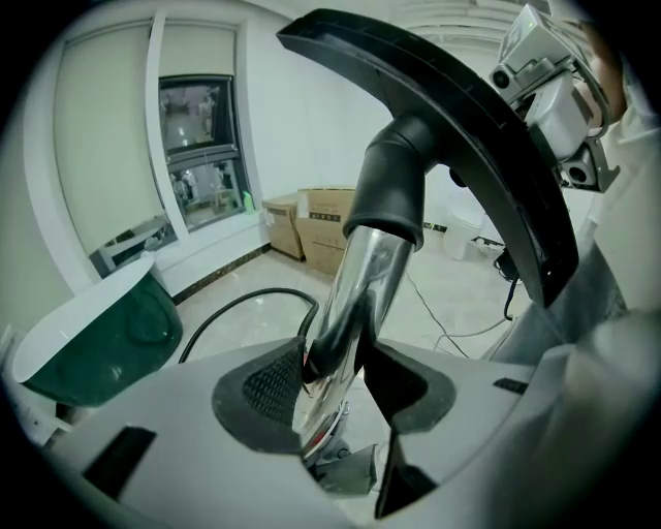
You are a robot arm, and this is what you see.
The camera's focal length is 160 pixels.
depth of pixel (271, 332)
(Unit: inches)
Somewhere near 33.6 in.

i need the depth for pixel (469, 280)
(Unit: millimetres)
That's 1074 mm.

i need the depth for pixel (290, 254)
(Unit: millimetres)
Approximately 1448 mm.

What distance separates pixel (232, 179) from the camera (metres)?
The camera is 1.344 m from pixel (232, 179).

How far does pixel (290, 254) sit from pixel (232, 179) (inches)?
approx 40.2 in

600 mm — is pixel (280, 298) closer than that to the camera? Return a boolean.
false

